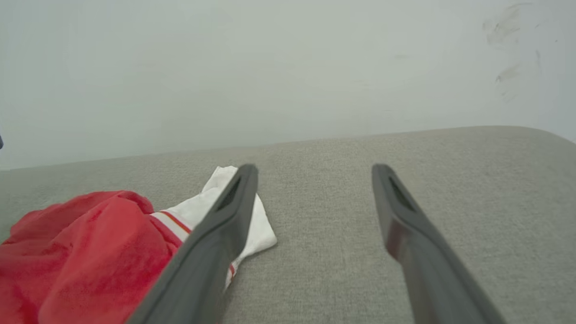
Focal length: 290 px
> In this picture, how far from the camera is the wall at <288, 35>?
The camera is 519 millimeters from the wall at <288, 35>.
> Range to the surface at <575, 167>?
It's about 284 millimeters away.
> Given the surface at <355, 110> and the surface at <565, 197>, return the one closer to the camera.
It's the surface at <565, 197>.
> In terms of depth, which comes first from the camera: the surface at <256, 90> or the surface at <513, 280>?
The surface at <513, 280> is closer to the camera.
> What's the z-distance of the surface at <469, 157> from the camera?
About 323 millimeters from the camera.
> What depth does the camera see the surface at <327, 316> at?
Maybe 186 millimeters.
> need distance the surface at <355, 110> to the wall at <288, 35>
Roughly 193 millimeters.
> Distance from the surface at <513, 280> to the surface at <575, 167>?
Around 202 millimeters, point to point.
